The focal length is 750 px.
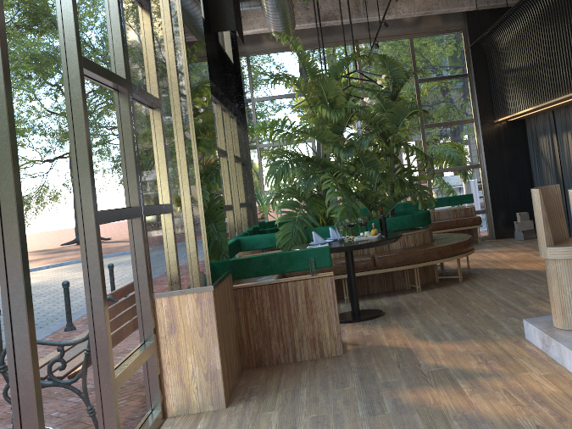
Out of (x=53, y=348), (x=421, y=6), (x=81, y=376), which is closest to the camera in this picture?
(x=53, y=348)

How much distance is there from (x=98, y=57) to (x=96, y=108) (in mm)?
359

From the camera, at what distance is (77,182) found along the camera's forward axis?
3.93 m

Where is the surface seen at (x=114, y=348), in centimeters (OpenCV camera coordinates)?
(-91, 71, 431)

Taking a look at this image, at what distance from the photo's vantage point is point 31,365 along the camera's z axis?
3.02 meters

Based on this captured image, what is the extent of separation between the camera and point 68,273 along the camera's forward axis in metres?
3.68

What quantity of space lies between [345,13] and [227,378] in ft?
27.3

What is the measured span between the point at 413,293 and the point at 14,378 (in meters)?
5.91

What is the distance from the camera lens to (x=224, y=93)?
894cm

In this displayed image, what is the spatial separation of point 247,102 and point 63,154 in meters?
5.66

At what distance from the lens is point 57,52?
150 inches

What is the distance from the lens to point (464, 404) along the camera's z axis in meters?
4.29

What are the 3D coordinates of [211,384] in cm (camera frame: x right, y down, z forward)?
(-46, 107, 502)

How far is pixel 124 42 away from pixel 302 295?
7.69 feet

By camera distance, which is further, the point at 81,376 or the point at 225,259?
the point at 225,259

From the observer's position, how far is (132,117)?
4.97 m

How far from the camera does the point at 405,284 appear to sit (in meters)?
8.77

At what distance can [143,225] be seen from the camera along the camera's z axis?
16.3ft

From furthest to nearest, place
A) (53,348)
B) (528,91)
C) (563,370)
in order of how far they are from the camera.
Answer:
(528,91)
(563,370)
(53,348)

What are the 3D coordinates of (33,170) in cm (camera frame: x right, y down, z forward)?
(-107, -19, 336)

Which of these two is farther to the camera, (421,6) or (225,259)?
(421,6)

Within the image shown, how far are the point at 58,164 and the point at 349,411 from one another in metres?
2.17

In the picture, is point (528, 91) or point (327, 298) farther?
point (528, 91)
